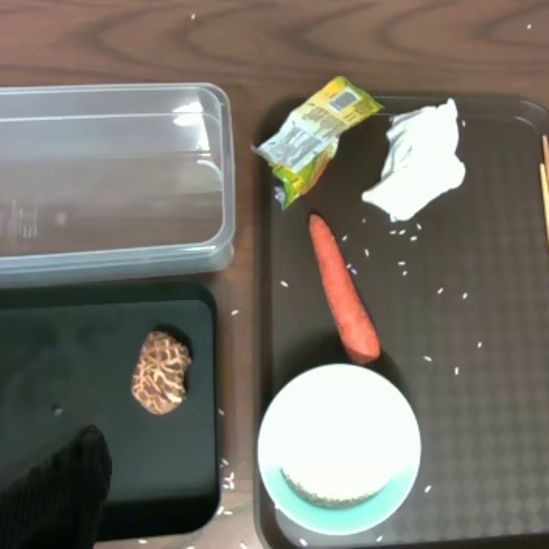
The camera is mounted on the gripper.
[request] quick check: the black tray at column 3, row 409 left or right of the tool tip
[reply] left
[request] Do you know how far the fingertips are from the carrot at column 344, row 285?
[reply] ~33.1 centimeters
[request] Forward gap along the gripper's pointing direction between gripper tips and the black tray at column 3, row 409?
[reply] ~23.6 centimeters
